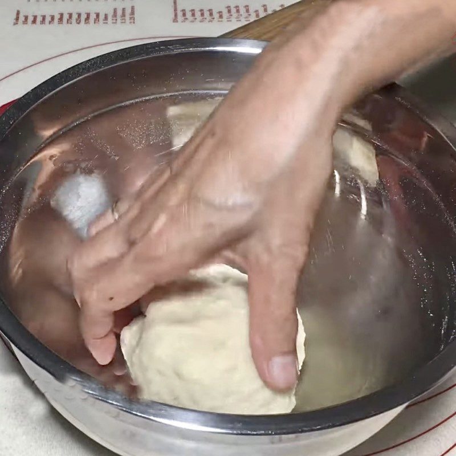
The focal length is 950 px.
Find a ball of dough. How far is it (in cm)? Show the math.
Pixel: (202, 348)
Edge pixels: (149, 305), (288, 411)
Size in pixels = √((288 - 149)² + (411 - 305)²) = 175 px
Actual size ≈ 10.5 cm
Depth = focal length · actual size / size in pixels = 950 · 10.5 / 175 = 57.0 cm
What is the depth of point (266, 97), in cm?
48.8
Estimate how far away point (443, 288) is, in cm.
57.7
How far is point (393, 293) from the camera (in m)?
0.61
